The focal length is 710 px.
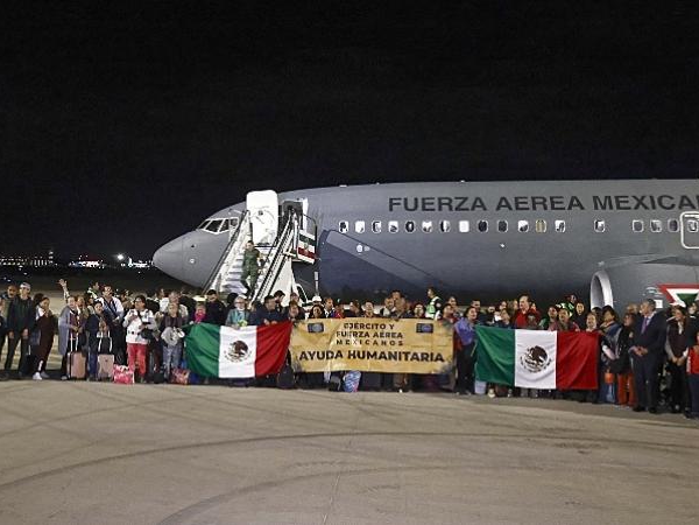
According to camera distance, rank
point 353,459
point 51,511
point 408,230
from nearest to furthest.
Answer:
point 51,511
point 353,459
point 408,230

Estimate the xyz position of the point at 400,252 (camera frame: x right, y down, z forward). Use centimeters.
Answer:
(150, -29, 2123)

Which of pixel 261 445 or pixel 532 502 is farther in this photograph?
pixel 261 445

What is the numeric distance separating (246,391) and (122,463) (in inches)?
202

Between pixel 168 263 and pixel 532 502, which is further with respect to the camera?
pixel 168 263

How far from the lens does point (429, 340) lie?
13356mm

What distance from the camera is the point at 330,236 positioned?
70.6 ft

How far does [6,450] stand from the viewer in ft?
27.9

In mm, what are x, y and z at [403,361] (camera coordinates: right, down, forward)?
(1010, 1841, 13344)

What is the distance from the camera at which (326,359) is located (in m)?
13.6

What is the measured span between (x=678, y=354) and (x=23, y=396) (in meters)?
10.9

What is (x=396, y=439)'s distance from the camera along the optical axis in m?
9.45

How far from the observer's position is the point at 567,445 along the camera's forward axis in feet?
30.6

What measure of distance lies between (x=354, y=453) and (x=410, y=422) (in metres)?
1.97

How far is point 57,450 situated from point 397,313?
714 cm

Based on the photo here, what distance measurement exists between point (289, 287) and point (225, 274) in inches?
75.1

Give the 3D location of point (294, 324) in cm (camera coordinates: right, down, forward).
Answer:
(-108, 121, 1380)

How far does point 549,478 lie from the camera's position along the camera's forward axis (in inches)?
305

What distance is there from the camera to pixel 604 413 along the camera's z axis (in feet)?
38.3

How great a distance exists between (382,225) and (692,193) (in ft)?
29.6

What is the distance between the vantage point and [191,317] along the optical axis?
15.3 m

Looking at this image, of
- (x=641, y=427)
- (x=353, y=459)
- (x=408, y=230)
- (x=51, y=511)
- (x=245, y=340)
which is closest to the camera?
(x=51, y=511)

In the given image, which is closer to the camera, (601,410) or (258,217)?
(601,410)
